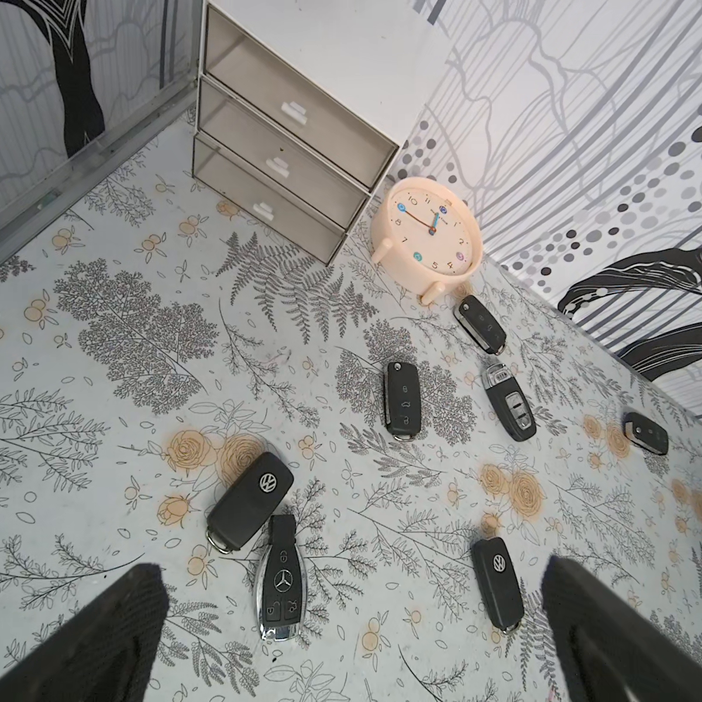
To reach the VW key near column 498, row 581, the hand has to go right.
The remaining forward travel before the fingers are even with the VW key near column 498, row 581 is 156 mm.
